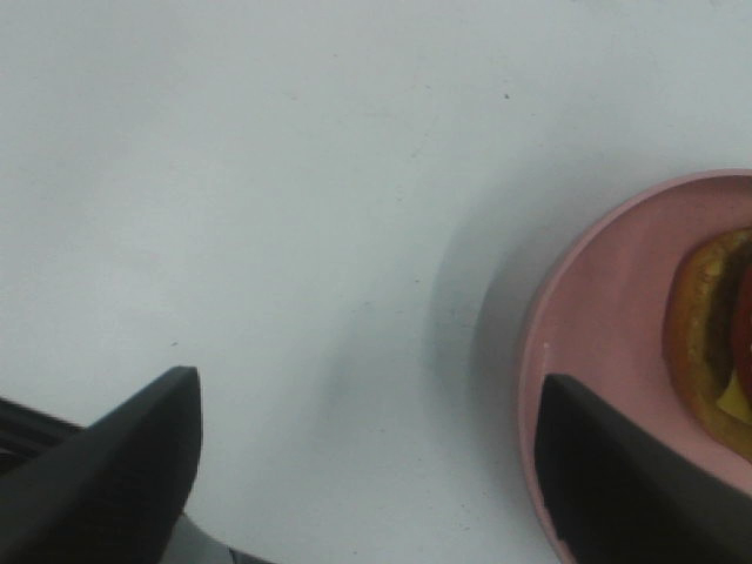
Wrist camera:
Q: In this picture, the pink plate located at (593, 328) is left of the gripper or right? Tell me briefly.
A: From what I can see, right.
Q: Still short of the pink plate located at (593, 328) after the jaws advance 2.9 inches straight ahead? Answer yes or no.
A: yes
